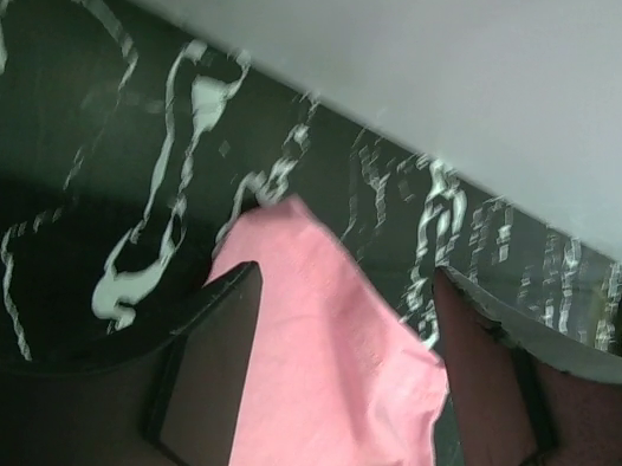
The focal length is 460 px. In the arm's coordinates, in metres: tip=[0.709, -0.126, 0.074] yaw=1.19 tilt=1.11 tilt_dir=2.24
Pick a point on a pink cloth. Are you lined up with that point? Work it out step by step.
Pink cloth: pixel (345, 390)
Going straight down, the gripper lands at: (248, 265)
Error right in the picture ≈ 0.051 m
Error up in the picture ≈ -0.062 m
Picture right, in the arm's axes = (cos(yaw), sin(yaw)) = (cos(1.19), sin(1.19)) = (0.372, 0.928)
Picture up, in the arm's axes = (-sin(yaw), cos(yaw)) = (-0.928, 0.372)
Move = error right · picture right + error up · picture up = 0.051 · (0.372, 0.928) + (-0.062) · (-0.928, 0.372) = (0.077, 0.024) m
Target = tip + move = (0.709, -0.126) + (0.077, 0.024) = (0.786, -0.102) m
Length of the move = √(0.077² + 0.024²) = 0.081 m
Lined up (within 0.02 m)? 0.081 ≥ 0.02, so no
